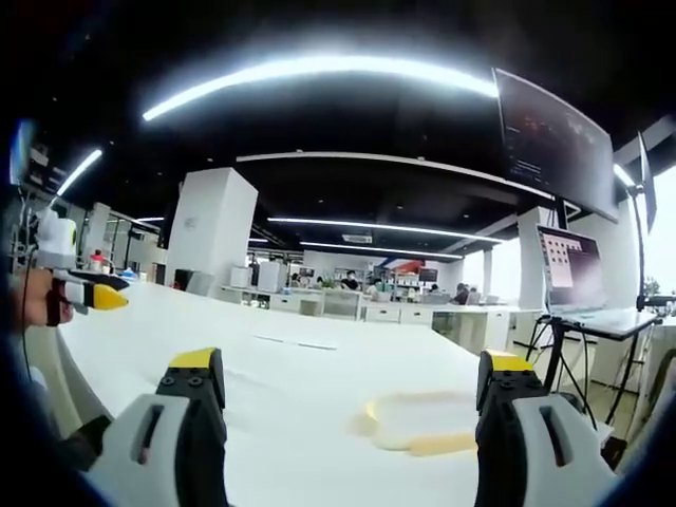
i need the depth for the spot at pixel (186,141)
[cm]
228.7 cm

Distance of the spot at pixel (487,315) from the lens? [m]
2.335 m

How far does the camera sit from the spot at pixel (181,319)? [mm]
603 mm

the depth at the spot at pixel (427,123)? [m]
2.072 m

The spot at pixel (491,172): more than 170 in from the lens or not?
no

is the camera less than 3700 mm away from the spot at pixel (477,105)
yes

